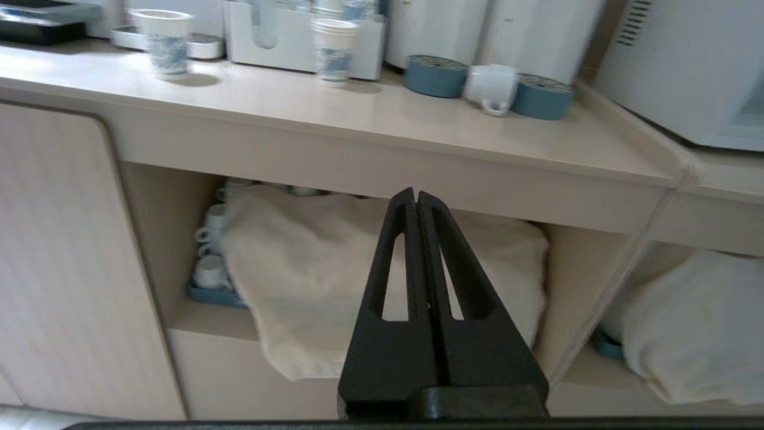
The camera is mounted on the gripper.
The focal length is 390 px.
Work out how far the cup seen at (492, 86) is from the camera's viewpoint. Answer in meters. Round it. 0.66 m, roughly.
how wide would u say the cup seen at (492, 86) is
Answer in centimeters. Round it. The cup seen at (492, 86): about 8 cm.
